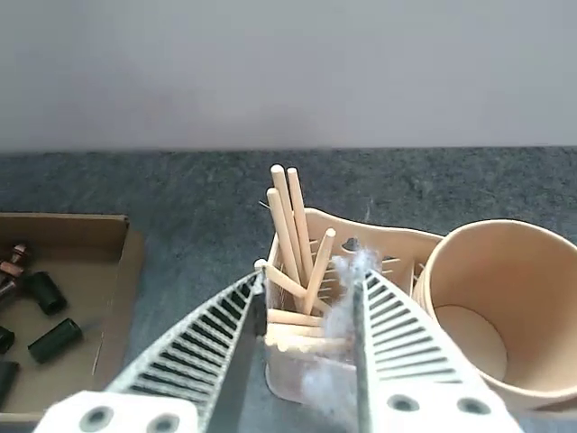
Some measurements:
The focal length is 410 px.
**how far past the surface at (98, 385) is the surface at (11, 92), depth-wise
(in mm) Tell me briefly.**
Depth difference is 105 mm.

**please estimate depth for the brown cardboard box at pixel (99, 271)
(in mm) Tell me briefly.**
362 mm or so.

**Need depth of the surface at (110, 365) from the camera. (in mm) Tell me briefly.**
Roughly 292 mm from the viewpoint.

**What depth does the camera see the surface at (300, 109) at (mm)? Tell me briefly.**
Estimated at 403 mm.

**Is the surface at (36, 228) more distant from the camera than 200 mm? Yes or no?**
yes

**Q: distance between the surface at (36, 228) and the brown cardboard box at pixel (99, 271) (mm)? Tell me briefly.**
Around 63 mm.

